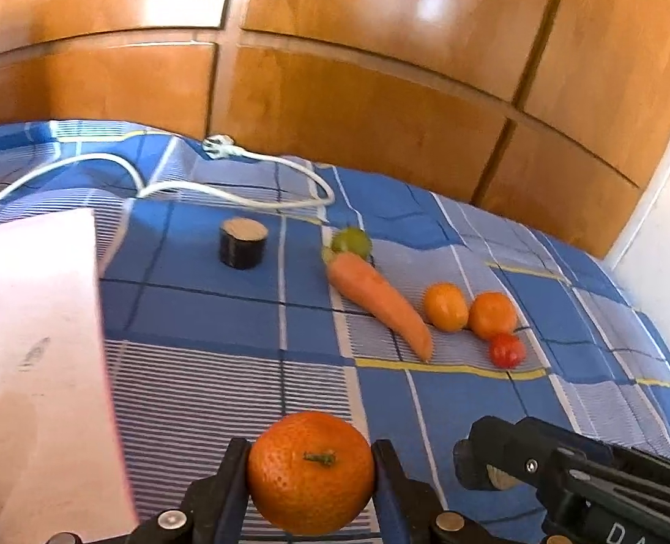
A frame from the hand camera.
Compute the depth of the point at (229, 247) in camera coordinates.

26.0 cm

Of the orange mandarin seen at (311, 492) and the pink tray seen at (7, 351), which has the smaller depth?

the orange mandarin

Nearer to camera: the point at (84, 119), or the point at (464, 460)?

the point at (464, 460)

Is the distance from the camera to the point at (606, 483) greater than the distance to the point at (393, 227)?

no

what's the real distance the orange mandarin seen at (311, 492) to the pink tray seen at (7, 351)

19.1 cm

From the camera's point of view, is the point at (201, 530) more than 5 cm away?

yes

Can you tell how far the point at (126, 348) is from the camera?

18.3 cm

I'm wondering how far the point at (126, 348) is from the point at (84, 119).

37.1 cm

